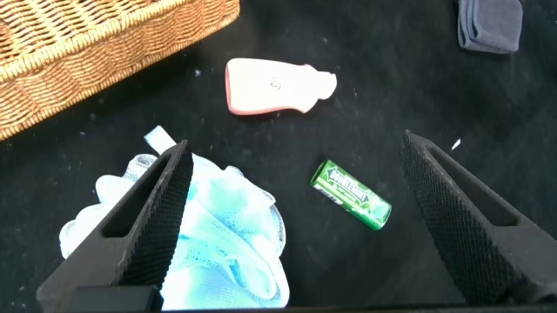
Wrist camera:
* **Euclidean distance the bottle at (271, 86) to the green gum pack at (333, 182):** 10.8 centimetres
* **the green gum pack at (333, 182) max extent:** 8.3 centimetres
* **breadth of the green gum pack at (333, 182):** 3.0 centimetres
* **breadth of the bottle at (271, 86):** 4.6 centimetres
